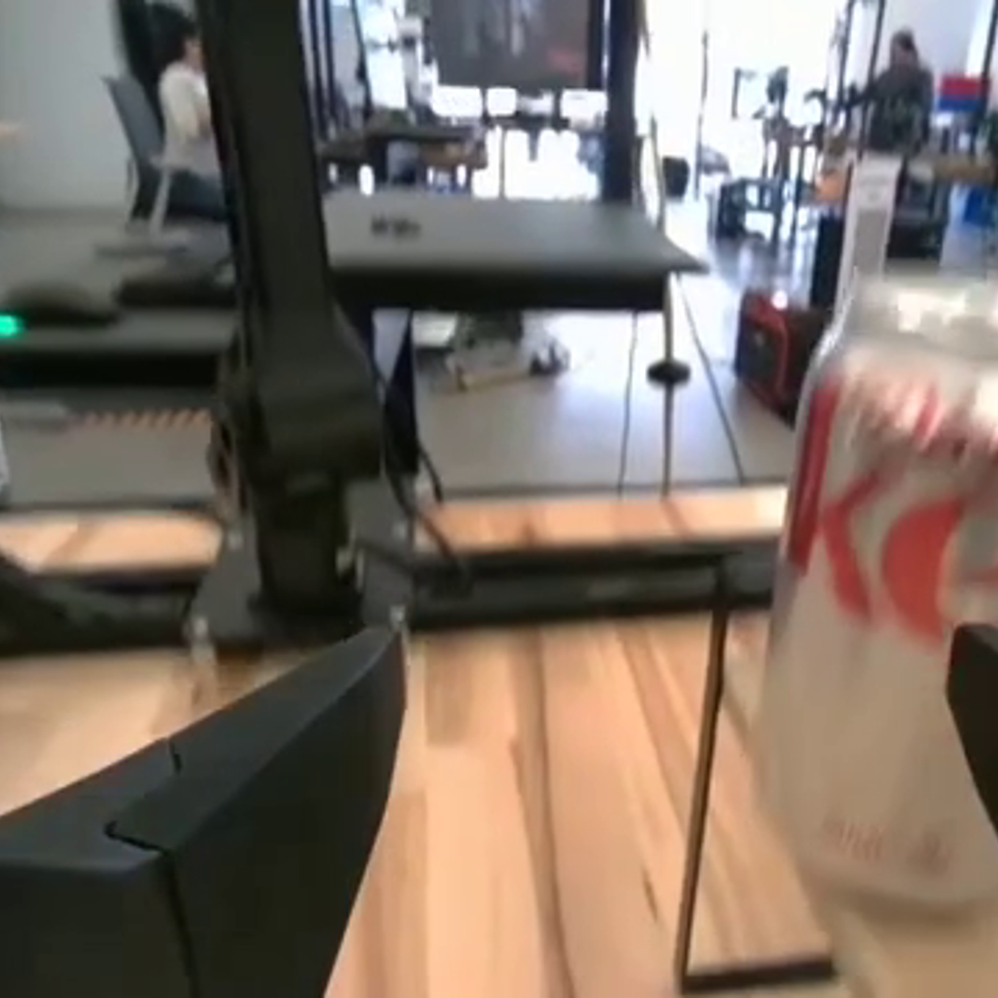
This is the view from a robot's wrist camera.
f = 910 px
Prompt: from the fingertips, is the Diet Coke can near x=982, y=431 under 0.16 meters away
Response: yes

